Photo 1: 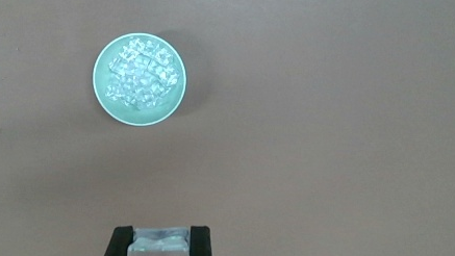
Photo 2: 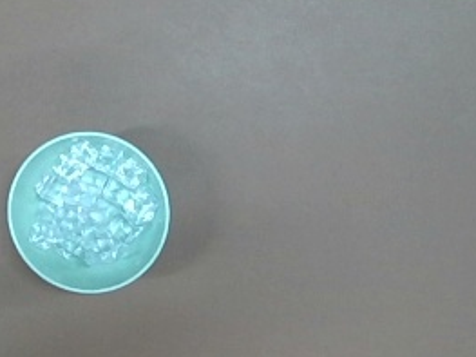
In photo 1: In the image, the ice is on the left.
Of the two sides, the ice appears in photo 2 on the left.
